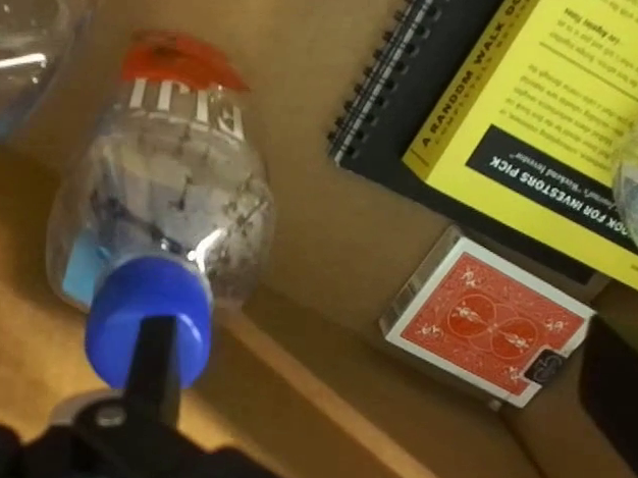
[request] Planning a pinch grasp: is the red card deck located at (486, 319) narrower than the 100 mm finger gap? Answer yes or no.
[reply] Yes
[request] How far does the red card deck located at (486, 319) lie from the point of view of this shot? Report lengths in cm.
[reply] About 37.3 cm from the camera.
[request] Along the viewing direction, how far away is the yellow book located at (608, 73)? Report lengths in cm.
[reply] Roughly 29.9 cm.
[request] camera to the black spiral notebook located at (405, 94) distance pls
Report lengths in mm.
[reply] I'd estimate 329 mm.
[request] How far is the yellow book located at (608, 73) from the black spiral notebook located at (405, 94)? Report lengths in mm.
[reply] Around 81 mm, point to point.
